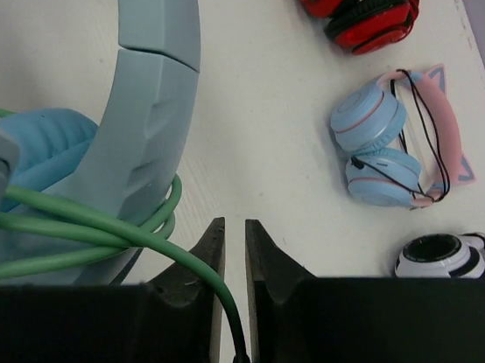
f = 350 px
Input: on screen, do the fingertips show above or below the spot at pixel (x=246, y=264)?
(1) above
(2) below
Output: (1)
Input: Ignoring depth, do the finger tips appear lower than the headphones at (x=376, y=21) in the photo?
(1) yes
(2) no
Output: (1)
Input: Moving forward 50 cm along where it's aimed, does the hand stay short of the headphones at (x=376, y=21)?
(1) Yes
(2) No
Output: (2)
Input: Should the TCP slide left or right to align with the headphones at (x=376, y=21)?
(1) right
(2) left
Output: (1)
